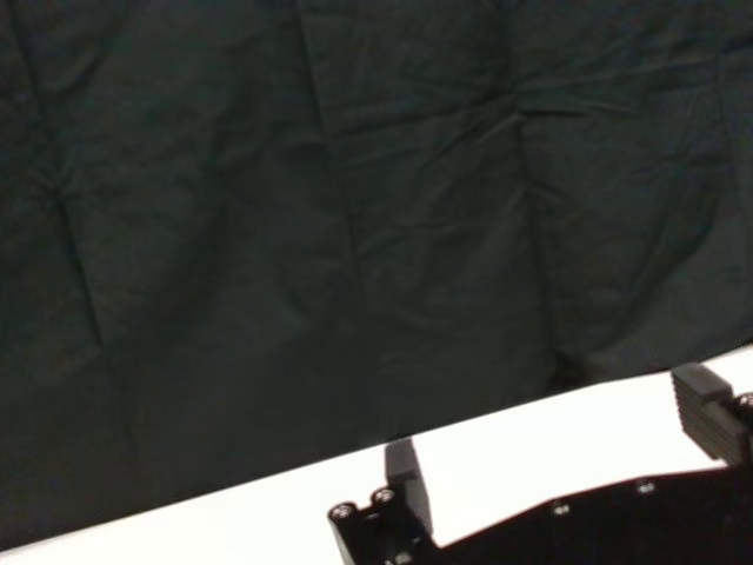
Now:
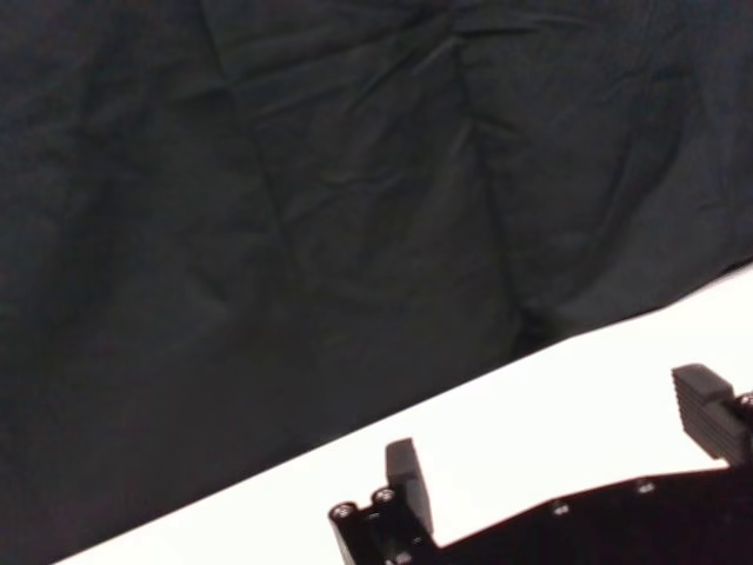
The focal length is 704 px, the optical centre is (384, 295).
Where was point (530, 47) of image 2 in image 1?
[582, 128]
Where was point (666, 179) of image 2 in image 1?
[698, 251]
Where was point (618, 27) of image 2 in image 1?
[662, 117]
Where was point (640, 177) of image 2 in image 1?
[674, 247]
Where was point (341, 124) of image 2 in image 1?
[413, 178]
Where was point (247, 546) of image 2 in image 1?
[296, 516]
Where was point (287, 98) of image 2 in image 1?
[371, 154]
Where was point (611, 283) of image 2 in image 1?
[640, 338]
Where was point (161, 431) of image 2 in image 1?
[237, 415]
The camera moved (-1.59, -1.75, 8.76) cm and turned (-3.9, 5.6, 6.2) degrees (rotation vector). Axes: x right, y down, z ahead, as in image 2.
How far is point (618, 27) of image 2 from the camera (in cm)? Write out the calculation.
Match in image 1: (662, 117)
Lens distortion: small
With the camera's turn undone = (662, 117) rotated by (3.9, -5.6, -6.2) degrees = (567, 46)
Shift in x = 567 - 618 = -51 px
Pixels from centre = 567 - 384 = 183 px
Depth = (focal length * move right - pixels from centre * move ahead) / shift = (704 * (-1.59) - 183 * 8.76) / (-51) = (-1119.36 - 1603.08) / (-51) = -2722.44 / (-51) = 53.4 cm
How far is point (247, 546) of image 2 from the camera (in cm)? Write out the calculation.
Match in image 1: (296, 516)
Lens distortion: small
With the camera's turn undone = (296, 516) rotated by (3.9, -5.6, -6.2) degrees = (249, 479)
Shift in y = 479 - 546 = -67 px
Pixels from centre = 479 - 295 = 184 px
Depth = (focal length * move down - pixels from centre * move ahead) / shift = (704 * (-1.75) - 184 * 8.76) / (-67) = (-1232 - 1611.84) / (-67) = -2843.84 / (-67) = 42.4 cm
